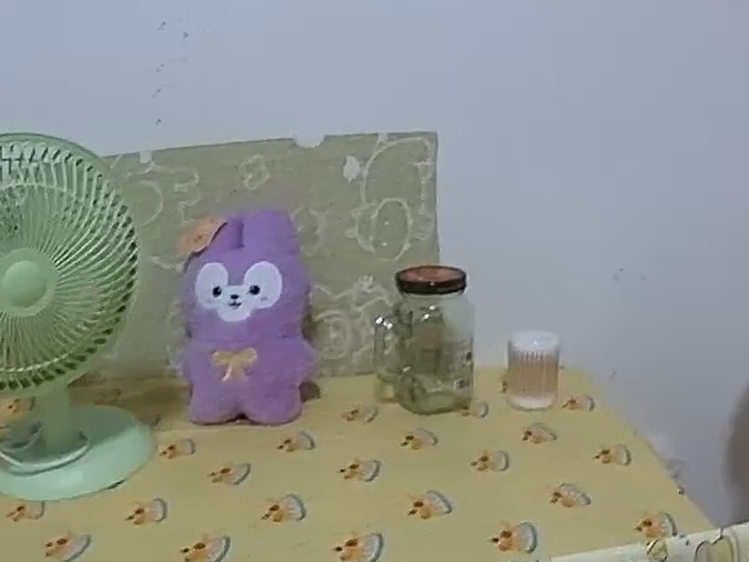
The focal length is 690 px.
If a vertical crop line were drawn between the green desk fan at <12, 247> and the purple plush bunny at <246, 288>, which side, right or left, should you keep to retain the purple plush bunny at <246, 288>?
right
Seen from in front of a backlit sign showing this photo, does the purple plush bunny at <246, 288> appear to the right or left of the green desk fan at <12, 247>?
right
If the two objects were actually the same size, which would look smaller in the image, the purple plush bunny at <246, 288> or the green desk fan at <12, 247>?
the purple plush bunny
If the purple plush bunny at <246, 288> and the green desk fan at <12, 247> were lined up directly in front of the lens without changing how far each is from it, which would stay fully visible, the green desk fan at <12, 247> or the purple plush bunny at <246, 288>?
the green desk fan
